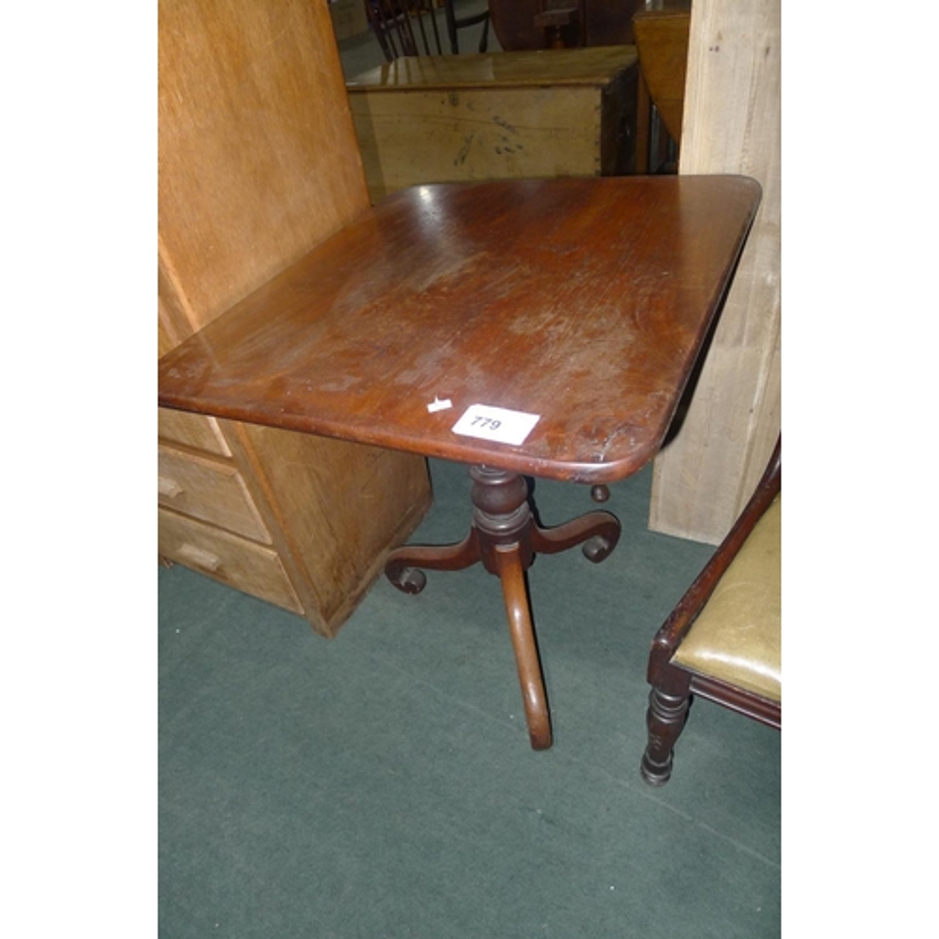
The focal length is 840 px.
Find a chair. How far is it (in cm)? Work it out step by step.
Pixel: (723, 630)
Opposite edges: (663, 784), (780, 438)
Apparent size = √((780 - 663)² + (784 - 438)²) = 365 px
True size ≈ 53.2 cm
Depth = focal length × true size / apparent size = 840 × 53.2 / 365 = 122.4 cm
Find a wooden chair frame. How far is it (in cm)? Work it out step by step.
Pixel: (678, 626)
Opposite edges: (656, 784), (780, 438)
Apparent size = √((780 - 656)² + (784 - 438)²) = 368 px
True size ≈ 55.8 cm
Depth = focal length × true size / apparent size = 840 × 55.8 / 368 = 127.4 cm
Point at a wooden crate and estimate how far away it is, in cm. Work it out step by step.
Pixel: (496, 117)
Opposite edges: (357, 128), (631, 106)
Apparent size = √((631 - 357)² + (128 - 106)²) = 275 px
True size ≈ 87.7 cm
Depth = focal length × true size / apparent size = 840 × 87.7 / 275 = 267.9 cm
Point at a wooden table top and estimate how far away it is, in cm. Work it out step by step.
Pixel: (485, 323)
Opposite edges: (158, 380), (733, 267)
Apparent size = √((733 - 158)² + (380 - 267)²) = 586 px
True size ≈ 81.2 cm
Depth = focal length × true size / apparent size = 840 × 81.2 / 586 = 116.4 cm
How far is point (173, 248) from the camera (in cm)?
130.1
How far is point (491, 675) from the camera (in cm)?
172.6
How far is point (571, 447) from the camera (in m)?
0.931
